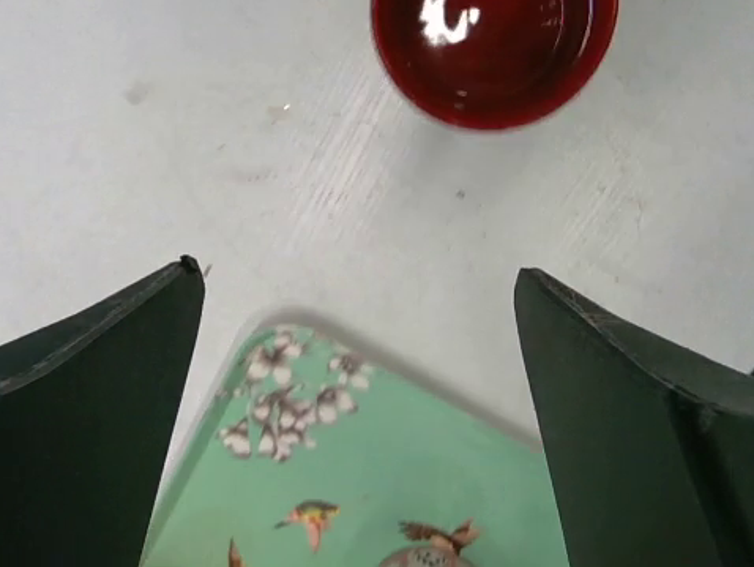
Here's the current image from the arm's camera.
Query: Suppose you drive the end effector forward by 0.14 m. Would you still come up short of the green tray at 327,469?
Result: Nope.
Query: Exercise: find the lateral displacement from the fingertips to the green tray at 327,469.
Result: Looks like 0.032 m left.
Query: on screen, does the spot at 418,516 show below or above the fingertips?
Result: The spot at 418,516 appears below the fingertips in the camera image.
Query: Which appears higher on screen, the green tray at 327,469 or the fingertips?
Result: The fingertips are higher in the picture.
